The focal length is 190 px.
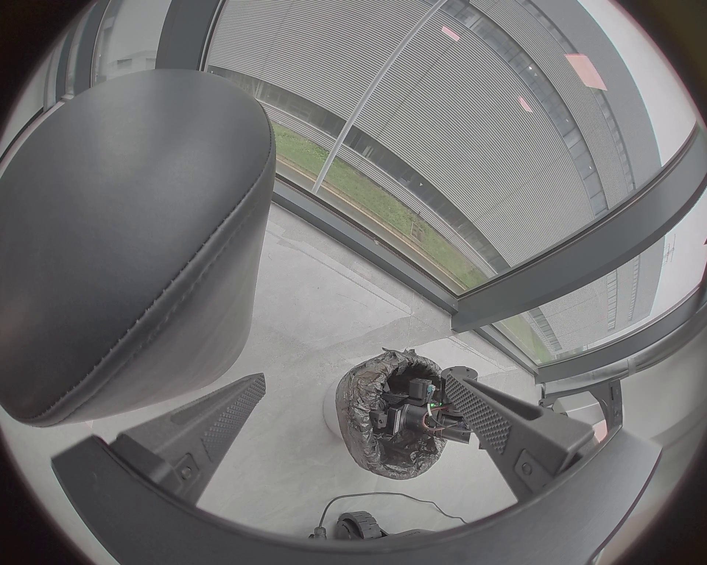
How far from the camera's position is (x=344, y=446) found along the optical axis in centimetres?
40.9

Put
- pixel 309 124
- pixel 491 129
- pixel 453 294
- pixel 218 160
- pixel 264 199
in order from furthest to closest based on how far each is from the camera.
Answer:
1. pixel 453 294
2. pixel 309 124
3. pixel 491 129
4. pixel 264 199
5. pixel 218 160

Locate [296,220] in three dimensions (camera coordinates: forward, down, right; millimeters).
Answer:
(613, -214, -193)

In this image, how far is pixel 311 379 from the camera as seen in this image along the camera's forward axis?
449 mm

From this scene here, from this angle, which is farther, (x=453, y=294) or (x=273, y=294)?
(x=453, y=294)

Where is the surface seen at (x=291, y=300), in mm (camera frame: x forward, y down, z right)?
(503, 45, -170)

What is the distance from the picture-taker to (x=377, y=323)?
617 mm

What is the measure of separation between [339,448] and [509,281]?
2.719 feet

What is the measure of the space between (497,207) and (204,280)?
752mm

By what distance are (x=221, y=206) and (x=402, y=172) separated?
588mm

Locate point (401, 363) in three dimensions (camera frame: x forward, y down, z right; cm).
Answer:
(32.3, 14.3, 8.6)

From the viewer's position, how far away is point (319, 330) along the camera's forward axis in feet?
1.675

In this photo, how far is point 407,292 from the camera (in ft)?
2.466

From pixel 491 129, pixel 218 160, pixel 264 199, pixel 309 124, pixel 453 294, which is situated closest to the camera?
pixel 218 160

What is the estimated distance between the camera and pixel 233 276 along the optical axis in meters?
0.098

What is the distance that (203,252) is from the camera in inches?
2.40

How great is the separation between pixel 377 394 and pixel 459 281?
70.9 centimetres

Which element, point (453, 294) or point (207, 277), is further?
point (453, 294)

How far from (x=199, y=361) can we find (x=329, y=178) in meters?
0.617

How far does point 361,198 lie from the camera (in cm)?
61.3

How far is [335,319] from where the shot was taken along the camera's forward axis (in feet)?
1.800

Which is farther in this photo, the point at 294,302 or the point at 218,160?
the point at 294,302

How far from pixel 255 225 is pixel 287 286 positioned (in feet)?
1.419
